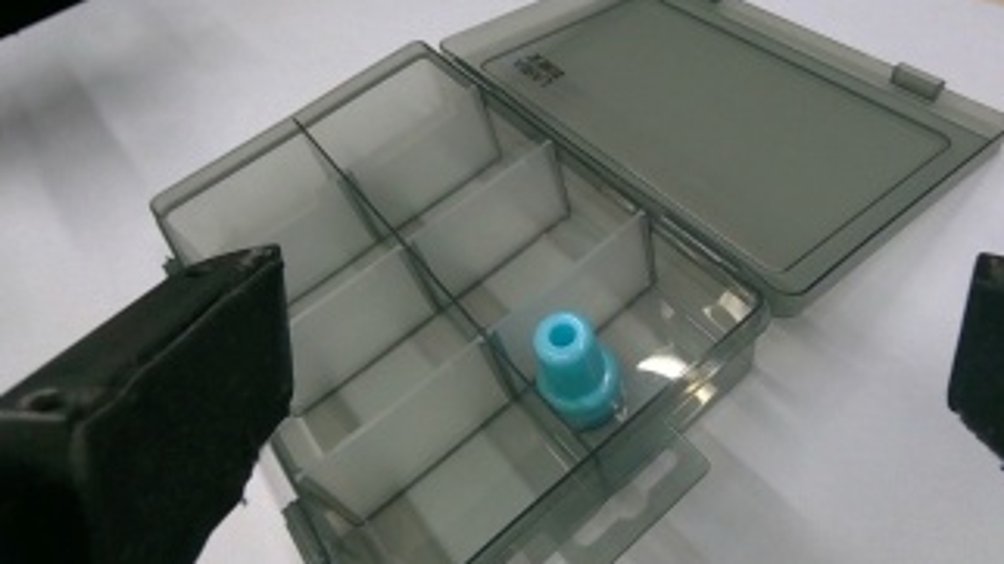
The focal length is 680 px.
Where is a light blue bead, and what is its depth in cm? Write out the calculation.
Location: (578, 363)
Edge pixels: (541, 395), (606, 346)
Span in the image = sqrt((606 - 541)^2 + (395 - 346)^2) = 81 px
Physical span ≈ 2.4 cm
Distance from the camera = focal length * physical span / span in the image = 680 * 2.4 / 81 = 20.1 cm
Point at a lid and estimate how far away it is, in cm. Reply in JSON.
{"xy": [784, 141], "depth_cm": 27.2}
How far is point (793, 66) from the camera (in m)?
0.298
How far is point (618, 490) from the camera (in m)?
0.170
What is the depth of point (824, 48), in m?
0.298
